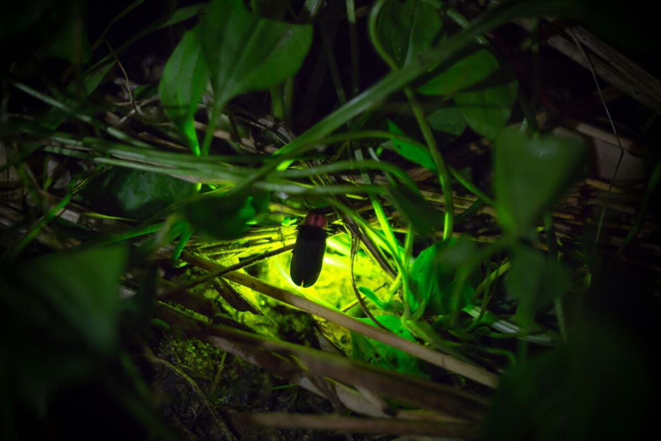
What's the physical length of the insect wing case at (308, 251)?
0.6 inches
Guess the length of the green leaf at (185, 85).
0.8 inches
Tell me the distance from the viewpoint to the insect wing case at (308, 251).
(a) 1.7 inches (b) 3.6 inches (c) 7.8 inches
(b)
